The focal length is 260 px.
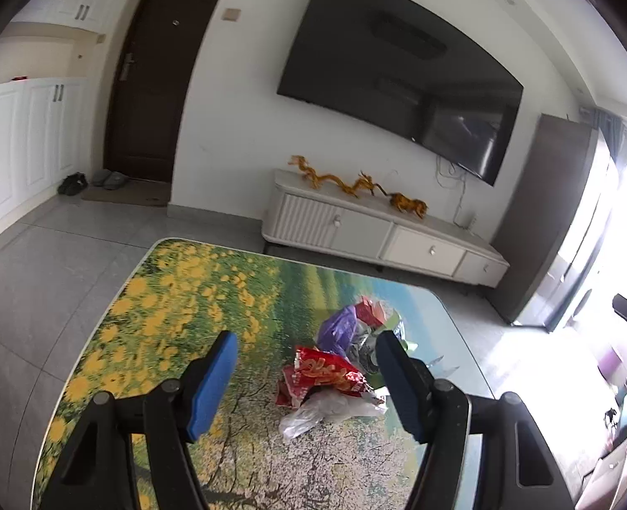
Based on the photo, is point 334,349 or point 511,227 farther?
point 511,227

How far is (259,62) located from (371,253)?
120.7 cm

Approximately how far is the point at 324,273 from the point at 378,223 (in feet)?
2.939

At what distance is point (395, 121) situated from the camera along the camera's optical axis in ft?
4.069

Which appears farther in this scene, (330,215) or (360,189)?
(360,189)

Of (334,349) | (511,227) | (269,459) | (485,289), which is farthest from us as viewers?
(485,289)

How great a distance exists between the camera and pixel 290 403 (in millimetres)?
223

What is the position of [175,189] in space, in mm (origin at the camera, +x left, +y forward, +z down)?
(816, 1343, -399)

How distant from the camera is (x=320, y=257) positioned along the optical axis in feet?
4.876

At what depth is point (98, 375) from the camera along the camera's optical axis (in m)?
0.173

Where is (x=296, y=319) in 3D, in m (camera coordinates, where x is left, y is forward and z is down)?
(0.023, 0.350, 0.090)

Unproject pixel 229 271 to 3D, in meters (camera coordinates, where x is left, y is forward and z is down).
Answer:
(0.134, 0.394, 0.026)

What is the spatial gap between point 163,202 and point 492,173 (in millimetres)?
2329

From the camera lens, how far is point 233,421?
19.8cm

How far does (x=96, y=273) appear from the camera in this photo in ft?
2.732

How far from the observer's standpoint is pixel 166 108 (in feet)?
4.996

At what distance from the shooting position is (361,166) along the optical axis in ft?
4.567

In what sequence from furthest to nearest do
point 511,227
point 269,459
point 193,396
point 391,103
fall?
point 511,227 > point 391,103 > point 269,459 > point 193,396

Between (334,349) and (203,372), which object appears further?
(334,349)

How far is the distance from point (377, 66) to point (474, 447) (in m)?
1.514

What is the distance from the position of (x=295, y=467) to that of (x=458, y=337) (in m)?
0.385

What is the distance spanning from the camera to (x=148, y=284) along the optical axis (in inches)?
12.29

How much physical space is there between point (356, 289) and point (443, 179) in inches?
56.94
